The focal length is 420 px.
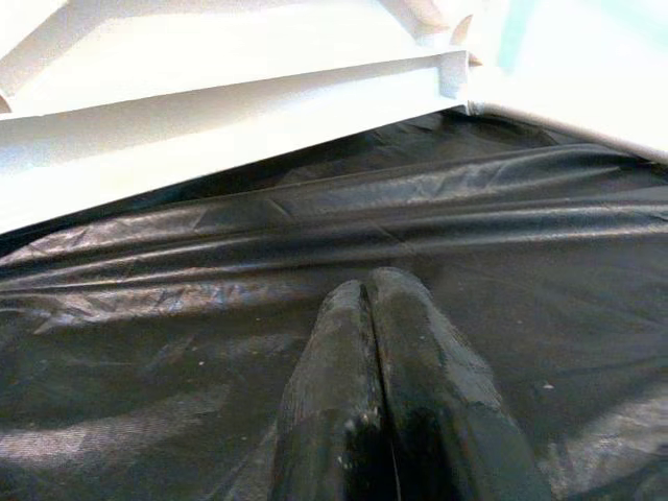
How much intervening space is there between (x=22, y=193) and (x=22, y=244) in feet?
0.093

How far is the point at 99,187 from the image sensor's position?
0.700ft

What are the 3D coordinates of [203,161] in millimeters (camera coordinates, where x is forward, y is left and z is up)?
(240, 75, 48)

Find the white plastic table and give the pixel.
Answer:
(209, 93)

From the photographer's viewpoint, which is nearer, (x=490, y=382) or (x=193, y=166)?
(x=490, y=382)

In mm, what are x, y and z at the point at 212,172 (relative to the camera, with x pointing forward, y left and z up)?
(247, 71, 43)

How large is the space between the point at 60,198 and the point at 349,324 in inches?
7.60

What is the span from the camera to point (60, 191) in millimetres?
203

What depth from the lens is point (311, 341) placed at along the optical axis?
0.235ft

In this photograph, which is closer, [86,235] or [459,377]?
[459,377]

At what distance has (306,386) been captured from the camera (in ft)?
0.201

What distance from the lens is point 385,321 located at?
7.1cm

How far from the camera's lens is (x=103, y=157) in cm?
20.7

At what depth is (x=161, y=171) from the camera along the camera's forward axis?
22.8 centimetres

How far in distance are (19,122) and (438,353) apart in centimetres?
19.8

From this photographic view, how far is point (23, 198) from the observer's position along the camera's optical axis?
195mm

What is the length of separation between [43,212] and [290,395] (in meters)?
0.198
